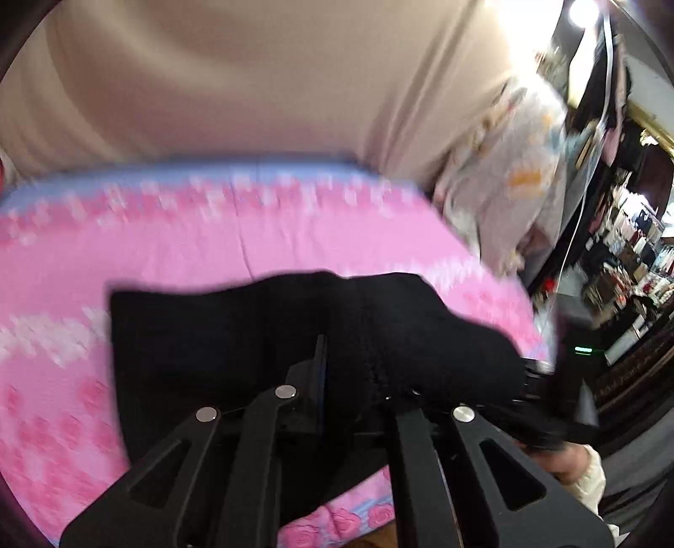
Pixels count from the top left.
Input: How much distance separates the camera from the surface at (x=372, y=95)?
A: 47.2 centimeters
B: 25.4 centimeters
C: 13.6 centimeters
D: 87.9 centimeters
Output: A
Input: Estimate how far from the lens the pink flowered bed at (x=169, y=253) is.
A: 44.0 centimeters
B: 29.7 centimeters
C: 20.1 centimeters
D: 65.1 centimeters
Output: B
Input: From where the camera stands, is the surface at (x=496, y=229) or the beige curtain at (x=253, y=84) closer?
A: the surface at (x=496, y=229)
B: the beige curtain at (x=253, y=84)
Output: B
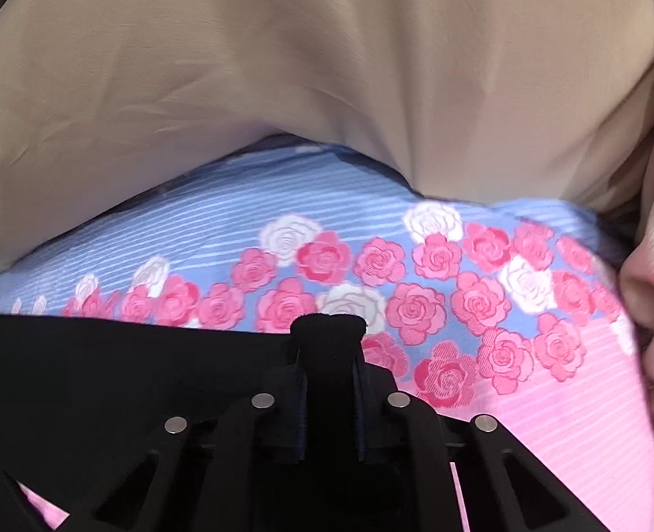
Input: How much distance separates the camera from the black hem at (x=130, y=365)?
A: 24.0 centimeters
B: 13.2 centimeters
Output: B
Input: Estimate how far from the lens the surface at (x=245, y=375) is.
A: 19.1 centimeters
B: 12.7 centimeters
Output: B
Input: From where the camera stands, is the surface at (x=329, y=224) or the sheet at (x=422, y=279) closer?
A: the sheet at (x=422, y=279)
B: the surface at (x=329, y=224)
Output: A
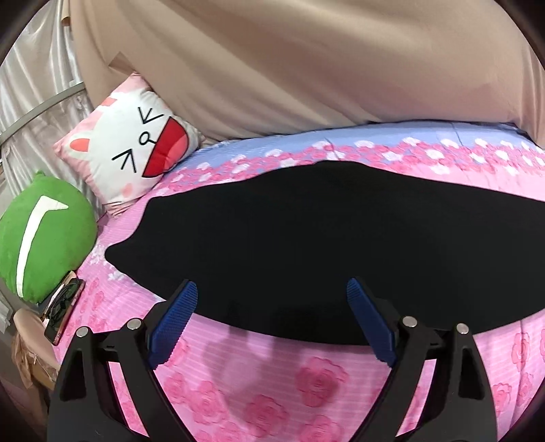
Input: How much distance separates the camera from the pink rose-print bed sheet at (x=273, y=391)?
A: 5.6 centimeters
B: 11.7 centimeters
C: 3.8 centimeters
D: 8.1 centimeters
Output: B
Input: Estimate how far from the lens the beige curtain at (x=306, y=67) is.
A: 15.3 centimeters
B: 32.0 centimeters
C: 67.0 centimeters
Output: B
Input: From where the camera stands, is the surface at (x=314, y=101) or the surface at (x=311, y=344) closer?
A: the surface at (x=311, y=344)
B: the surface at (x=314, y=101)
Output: A
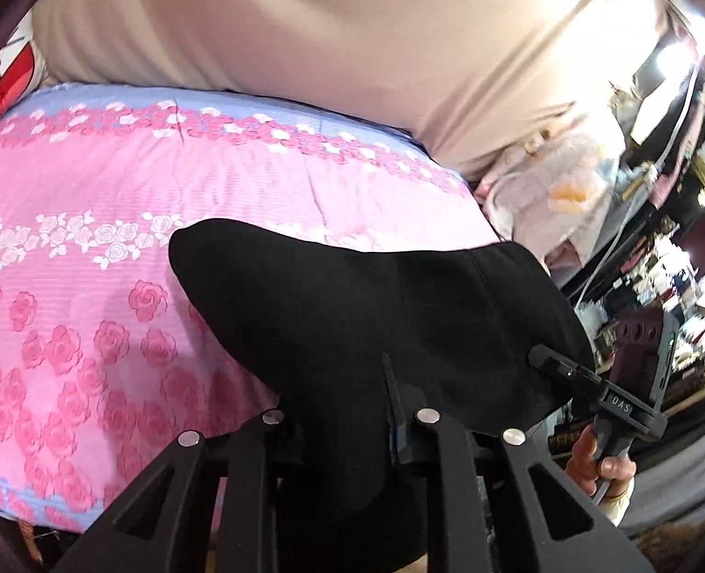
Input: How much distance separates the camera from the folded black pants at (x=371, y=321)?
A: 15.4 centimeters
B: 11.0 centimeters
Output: A
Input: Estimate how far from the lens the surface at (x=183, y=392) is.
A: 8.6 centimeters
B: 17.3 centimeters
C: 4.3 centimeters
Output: B
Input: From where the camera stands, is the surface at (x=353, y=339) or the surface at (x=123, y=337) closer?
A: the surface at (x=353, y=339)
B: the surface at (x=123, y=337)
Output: A
